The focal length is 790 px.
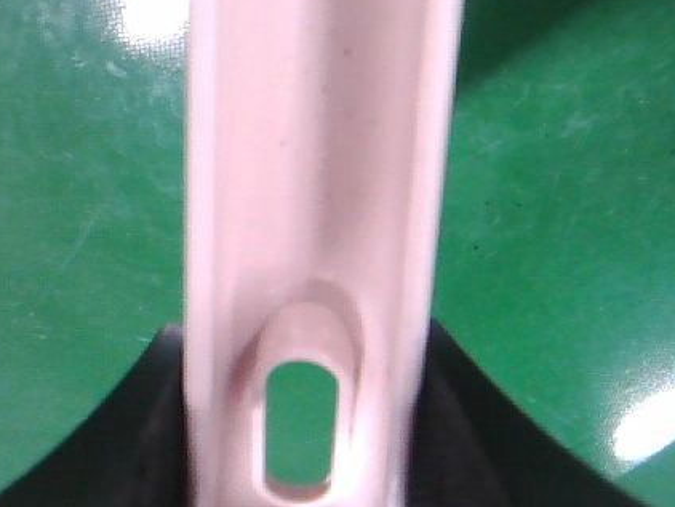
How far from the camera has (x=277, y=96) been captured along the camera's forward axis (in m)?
0.109

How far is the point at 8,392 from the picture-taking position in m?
0.256

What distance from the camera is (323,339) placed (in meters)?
0.109

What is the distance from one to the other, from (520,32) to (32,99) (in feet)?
0.374

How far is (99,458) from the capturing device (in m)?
0.082

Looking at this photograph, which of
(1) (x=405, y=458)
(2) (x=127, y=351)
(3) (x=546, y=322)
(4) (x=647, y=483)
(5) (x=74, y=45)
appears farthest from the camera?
(4) (x=647, y=483)

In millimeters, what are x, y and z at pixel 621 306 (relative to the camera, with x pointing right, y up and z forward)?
(74, -13, 214)

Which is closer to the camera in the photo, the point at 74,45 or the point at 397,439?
the point at 397,439

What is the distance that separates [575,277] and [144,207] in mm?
113

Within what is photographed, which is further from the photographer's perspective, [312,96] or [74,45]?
[74,45]

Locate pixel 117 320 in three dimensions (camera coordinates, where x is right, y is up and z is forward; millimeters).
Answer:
(-64, -20, 232)

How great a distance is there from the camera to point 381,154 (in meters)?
0.109

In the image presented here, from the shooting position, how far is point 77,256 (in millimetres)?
217

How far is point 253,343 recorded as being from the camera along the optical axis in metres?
0.112

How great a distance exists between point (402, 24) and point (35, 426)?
21.5 centimetres

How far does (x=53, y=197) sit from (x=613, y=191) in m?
0.140

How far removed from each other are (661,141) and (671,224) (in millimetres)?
24

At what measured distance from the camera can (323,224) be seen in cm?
11.2

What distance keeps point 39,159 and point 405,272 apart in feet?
0.420

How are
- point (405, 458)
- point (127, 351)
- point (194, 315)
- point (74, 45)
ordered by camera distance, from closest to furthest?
point (405, 458)
point (194, 315)
point (74, 45)
point (127, 351)

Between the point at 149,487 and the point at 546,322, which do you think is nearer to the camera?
the point at 149,487

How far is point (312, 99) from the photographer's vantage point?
11.0 cm

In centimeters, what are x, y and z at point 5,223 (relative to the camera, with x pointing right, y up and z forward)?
(-9.0, 0.8, 21.0)
